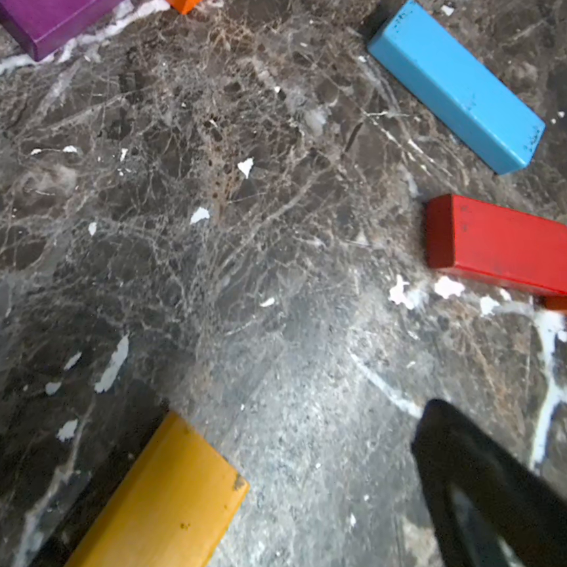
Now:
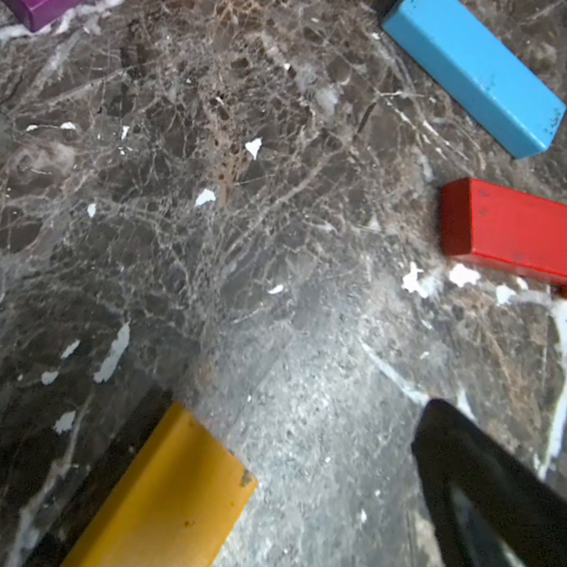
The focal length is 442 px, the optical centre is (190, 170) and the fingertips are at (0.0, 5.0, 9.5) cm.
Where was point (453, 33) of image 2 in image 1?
[433, 55]
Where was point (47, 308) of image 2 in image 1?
[51, 322]
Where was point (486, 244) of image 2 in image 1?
[468, 257]
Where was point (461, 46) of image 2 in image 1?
[441, 67]
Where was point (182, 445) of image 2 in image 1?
[177, 450]
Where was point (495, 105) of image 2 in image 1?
[475, 124]
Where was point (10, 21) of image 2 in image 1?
[15, 51]
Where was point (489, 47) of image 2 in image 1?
[468, 67]
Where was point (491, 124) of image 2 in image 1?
[473, 141]
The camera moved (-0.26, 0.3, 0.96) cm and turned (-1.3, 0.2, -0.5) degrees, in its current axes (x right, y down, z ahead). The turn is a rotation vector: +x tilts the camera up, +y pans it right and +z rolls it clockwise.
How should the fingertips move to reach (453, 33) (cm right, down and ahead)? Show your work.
Match in image 1: (433, 55)
Lens distortion: small
With the camera's turn undone = (433, 55) rotated by (1.3, -0.2, 0.5) degrees = (434, 47)
Shift in x = 434 - 453 = -19 px
Pixels from centre = 434 - 190 = 244 px
Depth = (focal length * move right - pixels from centre * move ahead) / shift = (442 * (-0.26) - 244 * 0.96) / (-19) = (-114.92 - 234.24) / (-19) = -349.16 / (-19) = 18.4 cm
Right of the camera ≈ 11.0 cm
Down from the camera ≈ -5.3 cm
From the fingertips = (right, down, depth) - fingertips = (11.0, -5.3, 18.4) - (0.0, 5.0, 9.5) = (11.0, -10.3, 8.9) cm
Is that point where the fingertips would close? no
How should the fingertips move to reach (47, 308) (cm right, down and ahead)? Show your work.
Match in image 1: (51, 322)
Lens distortion: small
With the camera's turn undone = (51, 322) rotated by (1.3, -0.2, 0.5) degrees = (49, 310)
Shift in x = 49 - 47 = 2 px, too small to triangulate
Depth by eye ≈ 14.0 cm
Right of the camera ≈ -4.5 cm
Down from the camera ≈ 4.1 cm
From the fingertips = (right, down, depth) - fingertips = (-4.5, 4.1, 14.0) - (0.0, 5.0, 9.5) = (-4.5, -0.9, 4.5) cm
Is that point where the fingertips would close? no
